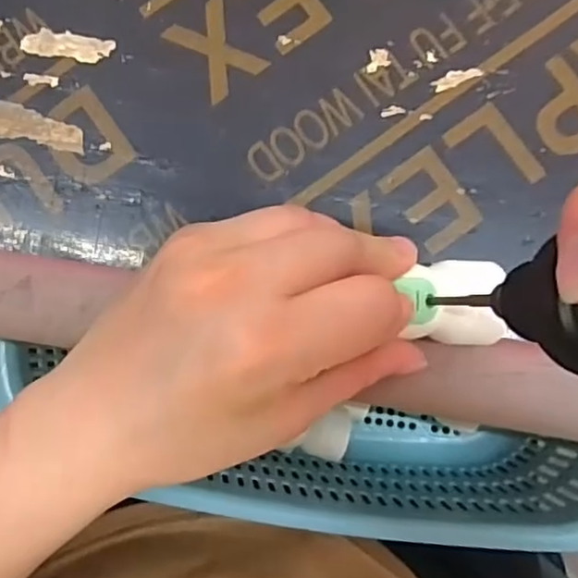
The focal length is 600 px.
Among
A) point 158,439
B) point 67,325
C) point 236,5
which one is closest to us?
point 158,439

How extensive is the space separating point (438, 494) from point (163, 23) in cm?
25.3

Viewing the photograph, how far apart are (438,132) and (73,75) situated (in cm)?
14.7

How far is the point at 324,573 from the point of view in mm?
299

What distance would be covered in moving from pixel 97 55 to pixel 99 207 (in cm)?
6.2

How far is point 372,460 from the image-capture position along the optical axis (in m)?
0.34

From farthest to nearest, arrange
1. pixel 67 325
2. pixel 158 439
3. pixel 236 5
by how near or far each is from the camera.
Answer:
1. pixel 236 5
2. pixel 67 325
3. pixel 158 439

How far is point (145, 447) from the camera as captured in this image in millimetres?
179

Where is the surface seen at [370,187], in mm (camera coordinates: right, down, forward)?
(28, -41, 251)

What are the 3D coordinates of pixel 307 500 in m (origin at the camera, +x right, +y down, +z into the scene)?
(0.005, 0.107, 0.322)

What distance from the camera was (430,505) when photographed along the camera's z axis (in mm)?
320

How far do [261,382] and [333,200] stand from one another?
0.357 feet

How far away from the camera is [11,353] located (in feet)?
0.93

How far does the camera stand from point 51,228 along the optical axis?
8.77 inches

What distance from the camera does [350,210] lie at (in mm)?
248

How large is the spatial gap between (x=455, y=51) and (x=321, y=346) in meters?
0.16

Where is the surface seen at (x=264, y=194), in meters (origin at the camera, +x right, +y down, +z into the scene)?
(-0.012, -0.038, 0.242)

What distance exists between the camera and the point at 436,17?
10.21 inches

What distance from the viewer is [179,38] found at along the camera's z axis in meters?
0.24

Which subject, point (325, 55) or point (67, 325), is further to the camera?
point (325, 55)

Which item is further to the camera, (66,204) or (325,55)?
(325,55)

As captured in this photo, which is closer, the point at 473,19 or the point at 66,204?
the point at 66,204

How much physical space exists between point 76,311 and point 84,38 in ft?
0.36
